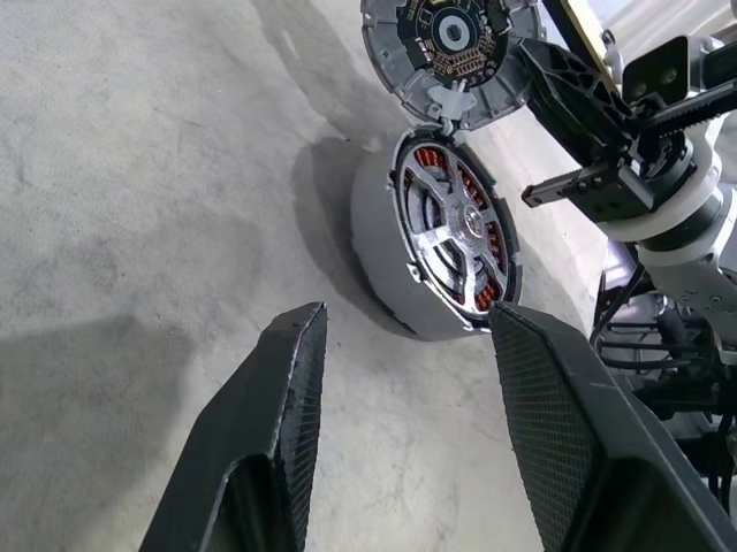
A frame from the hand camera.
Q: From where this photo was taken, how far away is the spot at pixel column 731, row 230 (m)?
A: 0.24
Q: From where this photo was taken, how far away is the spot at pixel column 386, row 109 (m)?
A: 0.26
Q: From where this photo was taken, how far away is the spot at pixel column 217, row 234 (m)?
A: 0.14
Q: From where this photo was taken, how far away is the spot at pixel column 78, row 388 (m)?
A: 0.10
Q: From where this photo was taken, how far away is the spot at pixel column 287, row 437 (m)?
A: 0.07
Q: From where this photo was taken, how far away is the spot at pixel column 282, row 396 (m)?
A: 0.07
